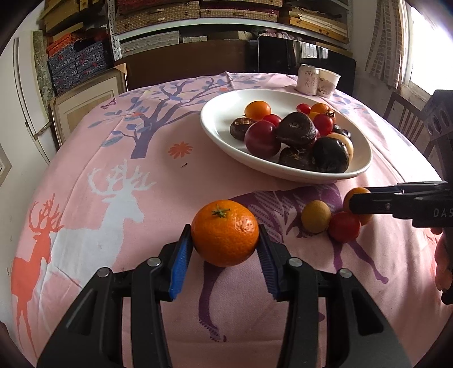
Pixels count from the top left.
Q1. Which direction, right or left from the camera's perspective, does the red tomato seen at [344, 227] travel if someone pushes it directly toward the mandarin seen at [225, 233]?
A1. left

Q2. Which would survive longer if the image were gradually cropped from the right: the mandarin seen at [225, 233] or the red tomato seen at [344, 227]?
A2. the mandarin

